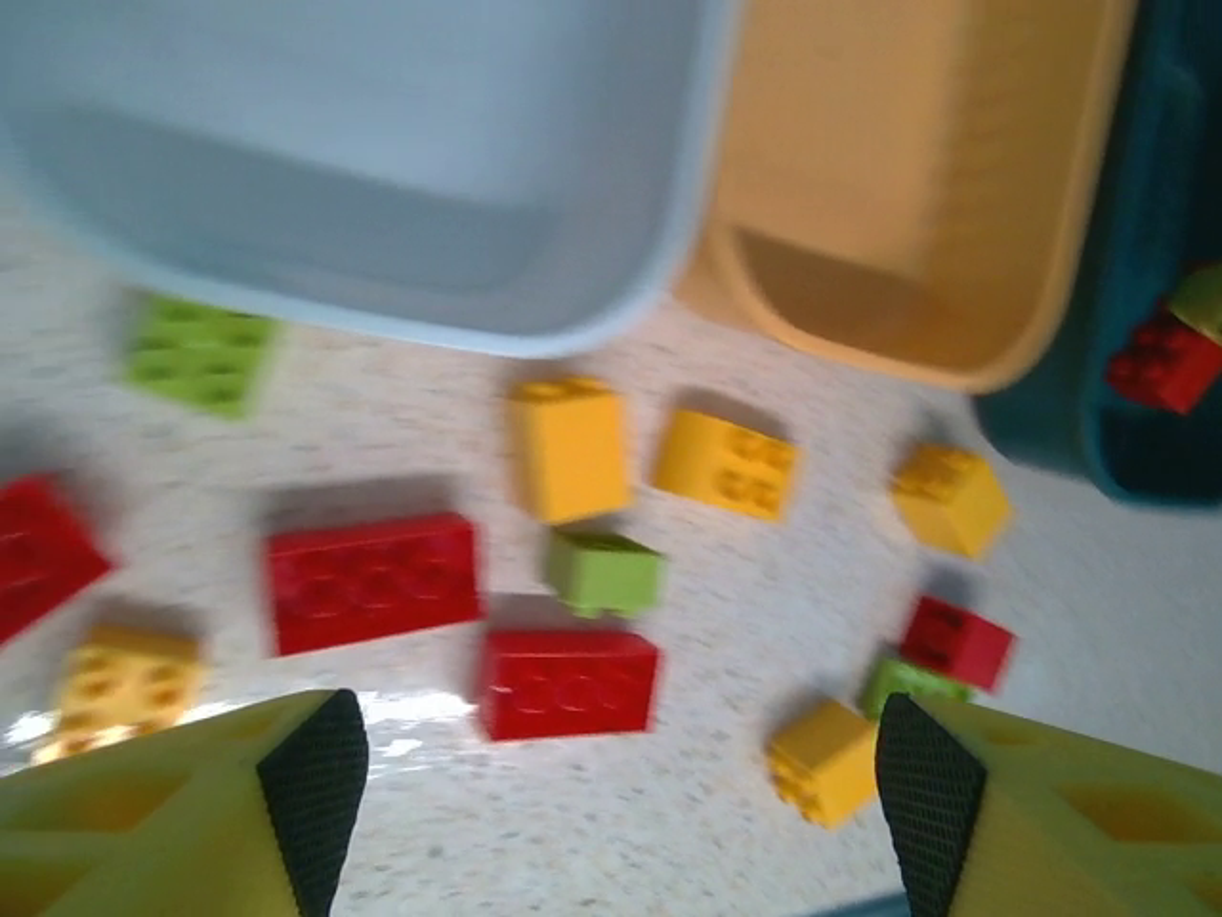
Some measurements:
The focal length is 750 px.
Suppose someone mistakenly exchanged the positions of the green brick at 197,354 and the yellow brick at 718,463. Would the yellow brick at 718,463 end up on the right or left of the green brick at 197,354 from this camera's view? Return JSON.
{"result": "left"}
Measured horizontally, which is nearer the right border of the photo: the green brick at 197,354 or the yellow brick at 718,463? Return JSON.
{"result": "the yellow brick"}
